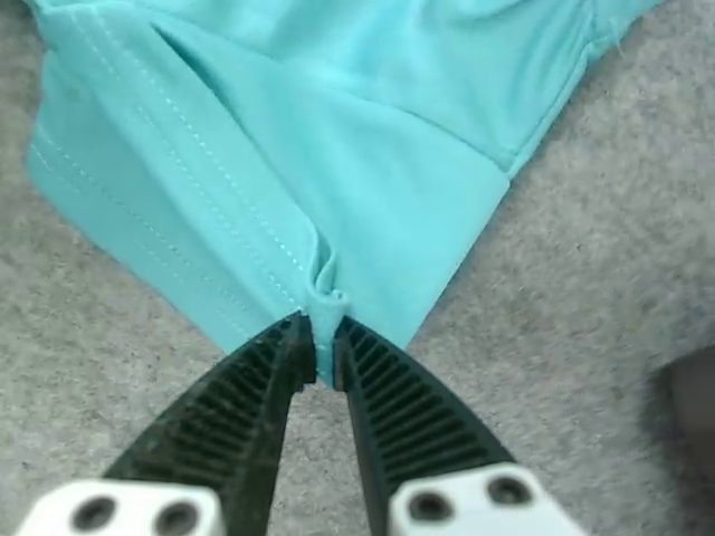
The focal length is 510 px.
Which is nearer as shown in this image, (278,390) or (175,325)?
(278,390)

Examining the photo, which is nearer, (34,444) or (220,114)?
(220,114)

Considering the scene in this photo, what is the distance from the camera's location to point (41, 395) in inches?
7.16

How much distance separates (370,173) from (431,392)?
0.083m

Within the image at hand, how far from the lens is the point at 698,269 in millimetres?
179

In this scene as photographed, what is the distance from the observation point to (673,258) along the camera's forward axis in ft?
0.580

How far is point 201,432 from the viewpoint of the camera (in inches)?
3.49

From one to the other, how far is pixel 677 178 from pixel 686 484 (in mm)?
127

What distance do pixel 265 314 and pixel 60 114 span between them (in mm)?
86

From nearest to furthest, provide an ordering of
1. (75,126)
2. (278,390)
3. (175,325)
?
(278,390) → (75,126) → (175,325)

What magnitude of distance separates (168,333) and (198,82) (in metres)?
0.085

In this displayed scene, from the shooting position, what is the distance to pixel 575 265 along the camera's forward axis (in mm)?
176

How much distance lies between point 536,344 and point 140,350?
0.141 metres

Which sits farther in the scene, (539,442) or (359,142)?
(539,442)

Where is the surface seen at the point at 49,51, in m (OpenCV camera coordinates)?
(-0.087, -0.060, 0.146)

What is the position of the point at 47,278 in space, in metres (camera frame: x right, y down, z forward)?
(-0.102, 0.006, 0.171)

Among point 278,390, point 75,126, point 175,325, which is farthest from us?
point 175,325

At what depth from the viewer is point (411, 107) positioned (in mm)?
158

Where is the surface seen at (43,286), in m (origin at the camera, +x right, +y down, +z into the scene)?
(-0.103, 0.008, 0.171)

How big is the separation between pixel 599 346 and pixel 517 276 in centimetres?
4.2

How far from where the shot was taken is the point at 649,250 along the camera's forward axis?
176mm

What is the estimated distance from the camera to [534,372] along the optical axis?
0.614 ft

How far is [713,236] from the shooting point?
175 mm
